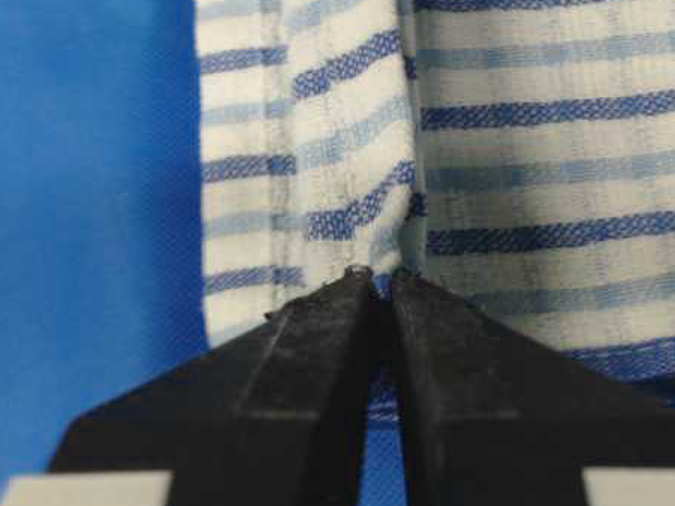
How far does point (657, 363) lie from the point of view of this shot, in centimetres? ~18.0 centimetres.
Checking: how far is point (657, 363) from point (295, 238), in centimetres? ~7.2 centimetres.
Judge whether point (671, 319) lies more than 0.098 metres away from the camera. Yes.
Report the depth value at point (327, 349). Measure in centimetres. ~11.1 centimetres.
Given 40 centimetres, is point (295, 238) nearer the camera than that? Yes.
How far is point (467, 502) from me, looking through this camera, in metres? ~0.077 metres.
